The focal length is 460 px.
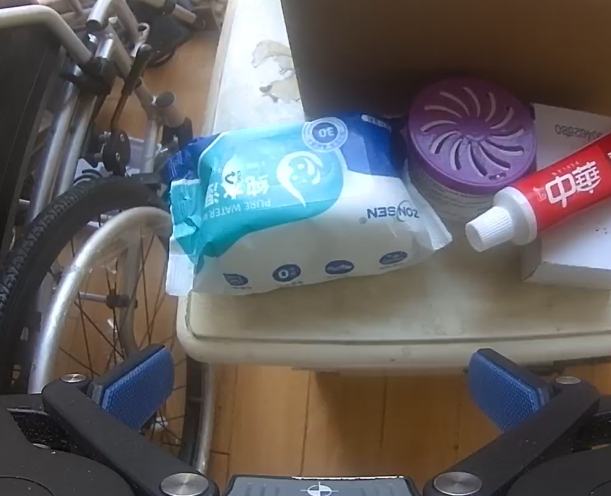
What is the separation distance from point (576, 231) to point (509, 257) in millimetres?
49

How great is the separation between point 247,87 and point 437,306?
0.595 feet

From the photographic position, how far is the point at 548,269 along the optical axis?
0.195m

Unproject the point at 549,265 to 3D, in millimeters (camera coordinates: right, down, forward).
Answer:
(112, 8, 191)

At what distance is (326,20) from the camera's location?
0.175 meters

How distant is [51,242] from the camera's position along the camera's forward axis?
0.334 metres

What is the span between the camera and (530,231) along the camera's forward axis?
175 millimetres

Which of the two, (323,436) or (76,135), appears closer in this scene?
(76,135)

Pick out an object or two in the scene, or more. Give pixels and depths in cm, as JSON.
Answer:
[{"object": "red toothpaste tube", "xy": [578, 180], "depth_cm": 17.7}, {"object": "floor", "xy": [352, 429], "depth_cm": 65.5}, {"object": "white box", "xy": [585, 244], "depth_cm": 18.7}, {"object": "purple round air freshener", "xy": [472, 145], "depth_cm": 19.7}]

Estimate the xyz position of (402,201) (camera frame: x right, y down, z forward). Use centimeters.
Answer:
(4.1, -2.0, 19.2)

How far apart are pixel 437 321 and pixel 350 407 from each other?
483 mm

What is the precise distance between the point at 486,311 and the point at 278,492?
0.192 metres

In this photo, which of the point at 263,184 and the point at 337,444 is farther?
the point at 337,444

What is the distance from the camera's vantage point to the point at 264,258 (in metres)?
0.198

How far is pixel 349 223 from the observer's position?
18.8 cm

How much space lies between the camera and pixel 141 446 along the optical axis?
0.072 m

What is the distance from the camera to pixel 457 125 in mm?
202

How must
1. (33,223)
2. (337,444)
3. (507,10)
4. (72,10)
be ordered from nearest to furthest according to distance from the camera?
(507,10)
(33,223)
(337,444)
(72,10)
